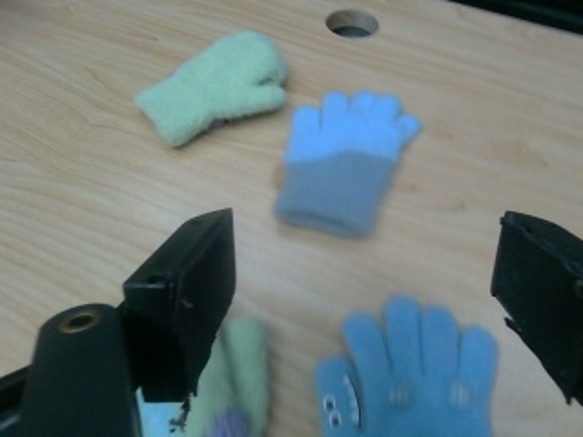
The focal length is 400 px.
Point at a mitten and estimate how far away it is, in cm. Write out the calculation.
Position in the image: (223, 86)
Opposite edges: (152, 121), (281, 57)
Apparent size = sqrt((281 - 152)**2 + (121 - 57)**2) = 144 px
True size ~ 10.2 cm
Distance from the camera = focal length * true size / apparent size = 400 * 10.2 / 144 = 28.3 cm
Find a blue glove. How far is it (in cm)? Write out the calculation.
Position in the image: (410, 390)
Opposite edges: (317, 366), (494, 366)
Apparent size = 494 - 317 = 177 px
True size ~ 8.6 cm
Distance from the camera = focal length * true size / apparent size = 400 * 8.6 / 177 = 19.4 cm
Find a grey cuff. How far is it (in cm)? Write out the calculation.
Position in the image: (332, 192)
Opposite edges: (287, 179), (380, 200)
Apparent size = sqrt((380 - 287)**2 + (200 - 179)**2) = 95 px
True size ~ 5.6 cm
Distance from the camera = focal length * true size / apparent size = 400 * 5.6 / 95 = 23.6 cm
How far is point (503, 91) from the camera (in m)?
0.32
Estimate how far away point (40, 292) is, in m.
0.21
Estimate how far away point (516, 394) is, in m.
0.19
